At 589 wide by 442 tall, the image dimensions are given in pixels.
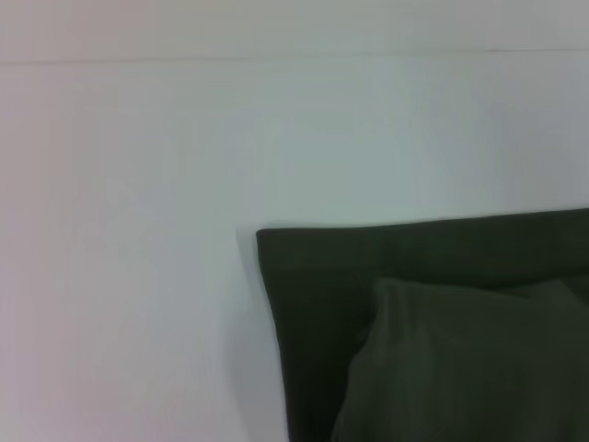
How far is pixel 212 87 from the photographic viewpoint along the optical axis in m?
0.30

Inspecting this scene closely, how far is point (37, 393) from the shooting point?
22.7cm

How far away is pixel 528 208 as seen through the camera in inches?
11.04

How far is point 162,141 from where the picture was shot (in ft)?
0.94

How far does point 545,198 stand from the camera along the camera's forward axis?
284mm

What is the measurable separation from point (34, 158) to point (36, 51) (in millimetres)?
69

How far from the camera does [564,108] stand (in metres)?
0.31

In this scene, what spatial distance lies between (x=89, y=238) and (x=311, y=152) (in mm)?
115

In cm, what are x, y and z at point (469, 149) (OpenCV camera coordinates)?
(9.5, -3.9, 29.4)

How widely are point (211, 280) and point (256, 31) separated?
0.503ft

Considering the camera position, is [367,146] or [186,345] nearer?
[186,345]

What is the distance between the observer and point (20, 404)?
225 mm

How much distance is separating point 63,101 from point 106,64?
3.2cm

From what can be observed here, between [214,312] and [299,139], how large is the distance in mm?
102

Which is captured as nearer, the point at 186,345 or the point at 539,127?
the point at 186,345

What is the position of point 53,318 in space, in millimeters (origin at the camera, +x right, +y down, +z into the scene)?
(-100, 40, 241)

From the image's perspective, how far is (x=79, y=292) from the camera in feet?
0.81

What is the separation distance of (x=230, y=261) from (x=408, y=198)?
3.68 inches

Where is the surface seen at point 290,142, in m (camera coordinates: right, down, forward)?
(0.001, -0.042, 0.290)

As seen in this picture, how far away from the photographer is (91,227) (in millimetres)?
261
